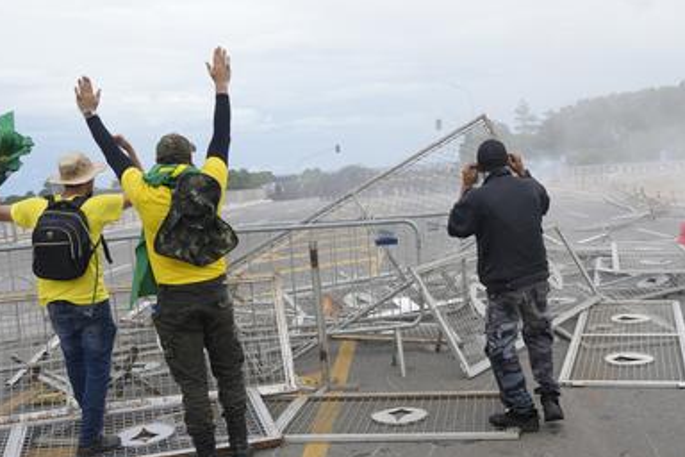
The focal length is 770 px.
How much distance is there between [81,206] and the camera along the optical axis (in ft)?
16.0

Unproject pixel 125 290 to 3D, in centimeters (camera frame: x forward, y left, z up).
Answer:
(586, 159, -46)

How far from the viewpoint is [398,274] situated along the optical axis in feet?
25.4

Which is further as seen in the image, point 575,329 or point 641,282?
point 641,282

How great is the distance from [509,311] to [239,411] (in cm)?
180

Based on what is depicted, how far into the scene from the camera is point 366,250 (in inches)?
317

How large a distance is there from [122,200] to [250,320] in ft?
6.55

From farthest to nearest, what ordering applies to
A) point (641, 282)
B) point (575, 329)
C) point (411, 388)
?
point (641, 282) → point (575, 329) → point (411, 388)

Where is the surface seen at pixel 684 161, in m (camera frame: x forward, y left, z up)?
(57.58, -26.10, 5.13)

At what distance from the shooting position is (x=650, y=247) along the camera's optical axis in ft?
35.4

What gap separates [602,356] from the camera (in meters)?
6.39

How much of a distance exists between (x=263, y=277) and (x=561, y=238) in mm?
3419

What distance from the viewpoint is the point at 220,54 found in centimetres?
447

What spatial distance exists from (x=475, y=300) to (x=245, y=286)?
229 centimetres

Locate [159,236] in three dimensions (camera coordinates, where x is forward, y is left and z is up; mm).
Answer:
(4358, 995, -50)

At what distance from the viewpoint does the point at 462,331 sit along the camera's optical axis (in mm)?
7140

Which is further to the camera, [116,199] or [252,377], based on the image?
[252,377]

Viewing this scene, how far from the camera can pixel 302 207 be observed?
45512mm

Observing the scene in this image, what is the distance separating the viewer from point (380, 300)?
7.52 meters

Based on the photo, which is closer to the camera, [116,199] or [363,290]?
[116,199]

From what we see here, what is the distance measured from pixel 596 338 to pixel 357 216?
2759mm

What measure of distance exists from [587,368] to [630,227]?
43.1 feet

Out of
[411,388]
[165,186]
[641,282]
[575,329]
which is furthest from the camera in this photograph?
[641,282]
